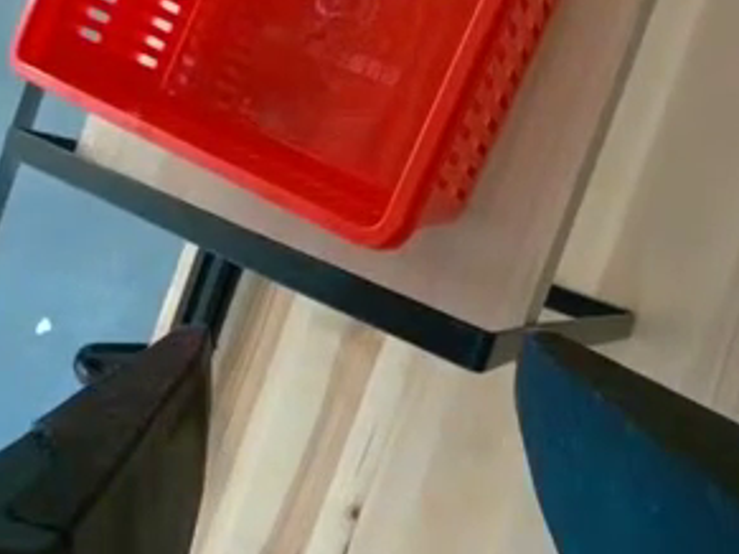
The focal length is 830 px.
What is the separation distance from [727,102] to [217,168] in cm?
24.5

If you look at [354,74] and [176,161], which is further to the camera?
[176,161]

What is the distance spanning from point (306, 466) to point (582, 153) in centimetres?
25.4

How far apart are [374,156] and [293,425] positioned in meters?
0.219

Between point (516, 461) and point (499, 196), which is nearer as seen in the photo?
point (499, 196)

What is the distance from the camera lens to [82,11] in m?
0.263

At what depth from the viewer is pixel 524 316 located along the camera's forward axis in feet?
0.773

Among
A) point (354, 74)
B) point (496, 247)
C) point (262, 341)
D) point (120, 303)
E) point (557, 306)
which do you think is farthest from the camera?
point (120, 303)

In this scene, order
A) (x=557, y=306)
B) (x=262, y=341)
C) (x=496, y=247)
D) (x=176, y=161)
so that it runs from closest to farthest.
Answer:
1. (x=496, y=247)
2. (x=176, y=161)
3. (x=557, y=306)
4. (x=262, y=341)

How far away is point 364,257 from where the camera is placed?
0.258 metres

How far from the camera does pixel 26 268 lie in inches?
69.99

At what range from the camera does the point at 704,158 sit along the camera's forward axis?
0.360 m

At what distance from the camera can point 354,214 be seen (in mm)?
206

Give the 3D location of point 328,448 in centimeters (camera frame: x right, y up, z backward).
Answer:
(-2.2, -8.7, -42.6)

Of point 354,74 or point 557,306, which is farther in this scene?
point 557,306

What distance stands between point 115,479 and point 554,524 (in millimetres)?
54

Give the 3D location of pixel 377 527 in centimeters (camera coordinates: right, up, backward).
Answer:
(0.3, -12.1, -41.0)

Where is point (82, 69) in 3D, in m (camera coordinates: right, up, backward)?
(-0.098, 0.070, -0.269)

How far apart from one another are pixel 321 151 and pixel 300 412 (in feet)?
0.671

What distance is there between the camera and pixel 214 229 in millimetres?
250

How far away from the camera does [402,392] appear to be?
41.1 centimetres

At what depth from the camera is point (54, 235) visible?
1750mm

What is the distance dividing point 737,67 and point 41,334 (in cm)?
164.4
